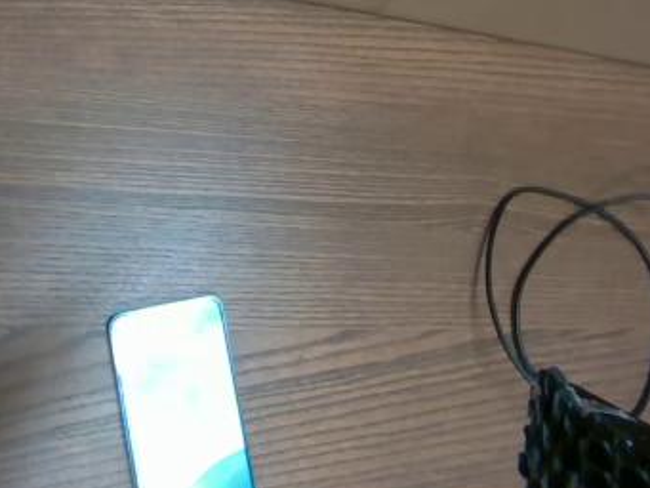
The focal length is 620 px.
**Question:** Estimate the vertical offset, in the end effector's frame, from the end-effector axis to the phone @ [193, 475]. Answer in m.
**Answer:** Go 0.261 m down.

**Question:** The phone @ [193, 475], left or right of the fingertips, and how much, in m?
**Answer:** Around 0.029 m left.

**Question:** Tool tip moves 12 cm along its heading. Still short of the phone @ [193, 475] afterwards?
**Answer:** yes

